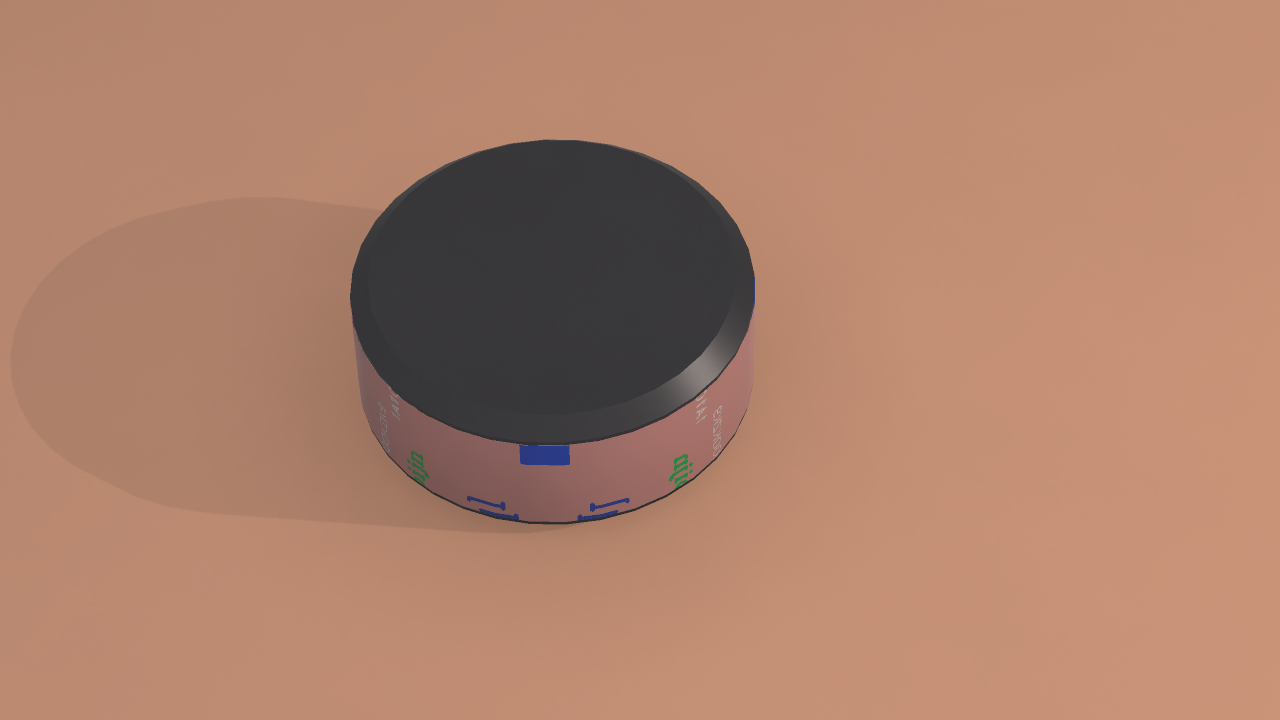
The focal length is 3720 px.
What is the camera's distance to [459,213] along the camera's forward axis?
789mm

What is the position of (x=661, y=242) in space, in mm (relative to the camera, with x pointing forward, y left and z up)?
(783, -5, 25)

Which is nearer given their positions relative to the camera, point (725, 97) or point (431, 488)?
point (431, 488)

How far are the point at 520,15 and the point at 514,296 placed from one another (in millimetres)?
124

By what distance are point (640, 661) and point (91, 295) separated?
0.517 ft

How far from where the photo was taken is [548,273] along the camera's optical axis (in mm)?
778

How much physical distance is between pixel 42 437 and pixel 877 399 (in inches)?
7.05

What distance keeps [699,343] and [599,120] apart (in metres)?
0.106

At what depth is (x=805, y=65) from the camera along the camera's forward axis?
866mm

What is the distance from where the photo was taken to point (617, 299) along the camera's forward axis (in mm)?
773

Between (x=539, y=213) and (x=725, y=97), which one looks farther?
(x=725, y=97)

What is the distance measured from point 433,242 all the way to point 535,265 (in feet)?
0.074

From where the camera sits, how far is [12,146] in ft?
2.796

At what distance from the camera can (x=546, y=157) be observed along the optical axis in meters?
0.800

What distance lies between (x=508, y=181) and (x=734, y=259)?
0.053 meters

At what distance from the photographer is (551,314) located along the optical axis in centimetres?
77.1

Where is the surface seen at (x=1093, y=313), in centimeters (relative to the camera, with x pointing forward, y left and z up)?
(81.5, -9.9, 1.0)

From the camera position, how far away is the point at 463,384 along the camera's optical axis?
0.759 m

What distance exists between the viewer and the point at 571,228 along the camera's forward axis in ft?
2.579

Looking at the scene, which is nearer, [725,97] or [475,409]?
[475,409]

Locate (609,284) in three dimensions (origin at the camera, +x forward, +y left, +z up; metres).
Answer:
(0.776, 0.006, 0.016)
